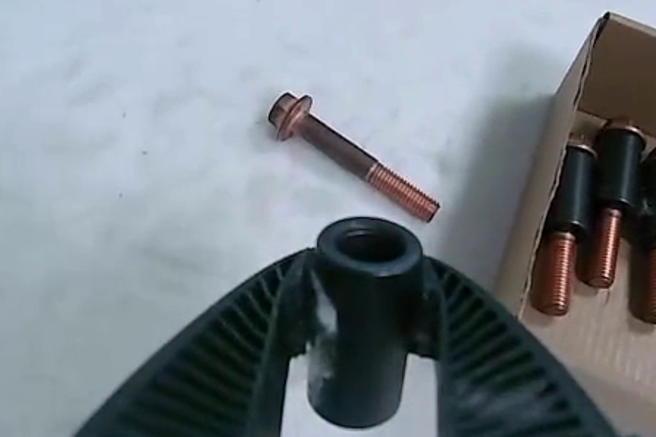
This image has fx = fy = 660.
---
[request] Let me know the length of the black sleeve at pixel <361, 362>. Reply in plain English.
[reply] My estimate is 4.1cm.
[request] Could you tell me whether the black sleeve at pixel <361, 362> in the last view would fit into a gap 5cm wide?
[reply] Yes
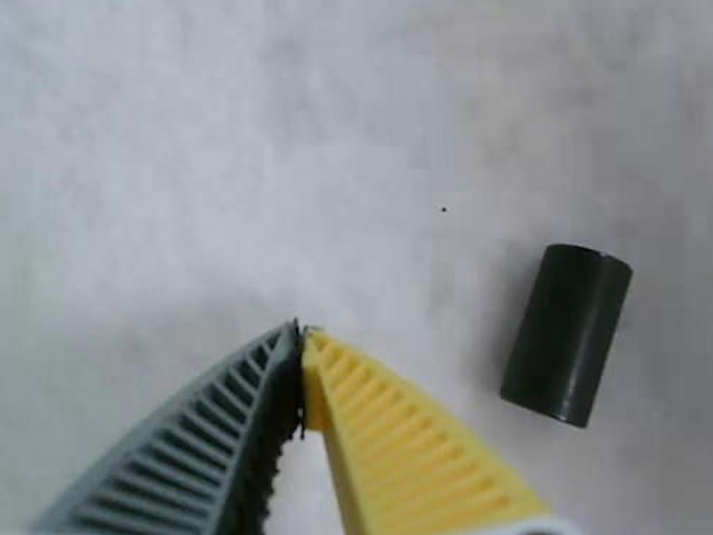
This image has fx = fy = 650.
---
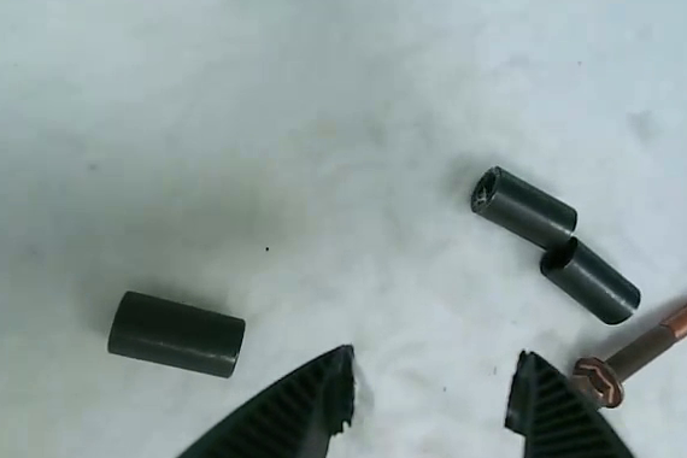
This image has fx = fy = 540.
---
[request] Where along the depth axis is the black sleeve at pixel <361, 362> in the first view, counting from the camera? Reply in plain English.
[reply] I'd say 12.1cm.
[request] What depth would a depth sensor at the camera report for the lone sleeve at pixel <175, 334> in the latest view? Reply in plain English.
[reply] Maybe 14.5cm.
